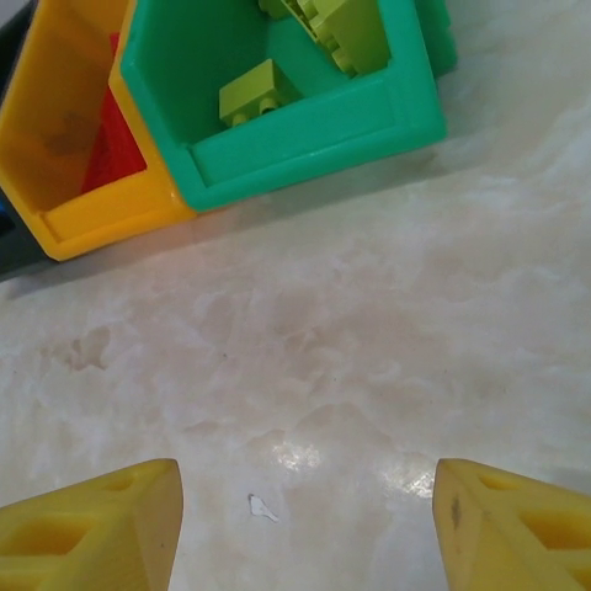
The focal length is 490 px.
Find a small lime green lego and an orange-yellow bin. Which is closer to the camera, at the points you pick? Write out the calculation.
Small lime green lego: pixel (262, 89), depth ≈ 21.8 cm
Orange-yellow bin: pixel (38, 150), depth ≈ 28.3 cm
Compare the depths: 21.8 < 28.3
Answer: small lime green lego
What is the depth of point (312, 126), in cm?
18.1
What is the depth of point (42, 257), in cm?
29.5
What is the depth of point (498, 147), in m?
0.182
